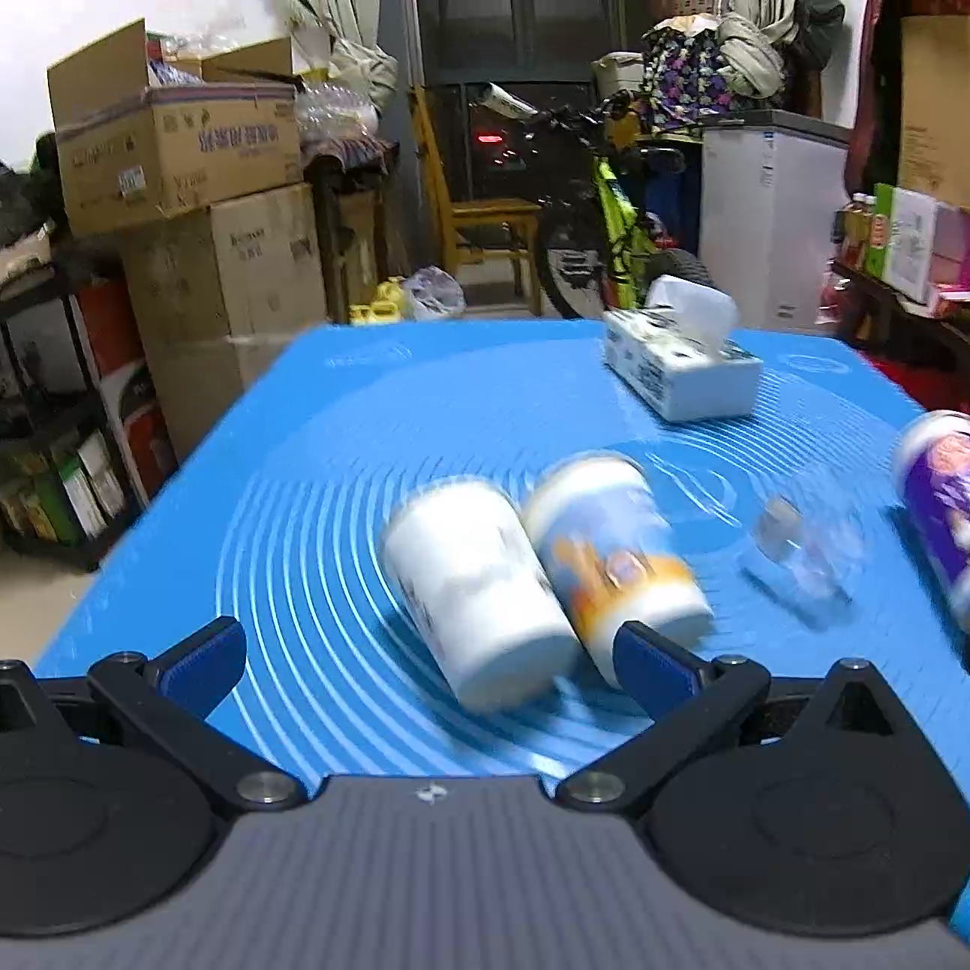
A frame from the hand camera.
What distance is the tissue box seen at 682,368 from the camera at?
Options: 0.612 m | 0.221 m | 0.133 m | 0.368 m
0.368 m
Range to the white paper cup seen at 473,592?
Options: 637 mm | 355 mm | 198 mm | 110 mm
198 mm
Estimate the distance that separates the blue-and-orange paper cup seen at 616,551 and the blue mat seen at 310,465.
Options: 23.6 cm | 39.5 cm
23.6 cm
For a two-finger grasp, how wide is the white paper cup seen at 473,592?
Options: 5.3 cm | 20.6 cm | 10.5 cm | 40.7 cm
5.3 cm
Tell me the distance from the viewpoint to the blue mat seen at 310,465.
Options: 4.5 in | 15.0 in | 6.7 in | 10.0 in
15.0 in
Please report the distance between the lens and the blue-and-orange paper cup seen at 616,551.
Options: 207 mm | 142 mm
207 mm
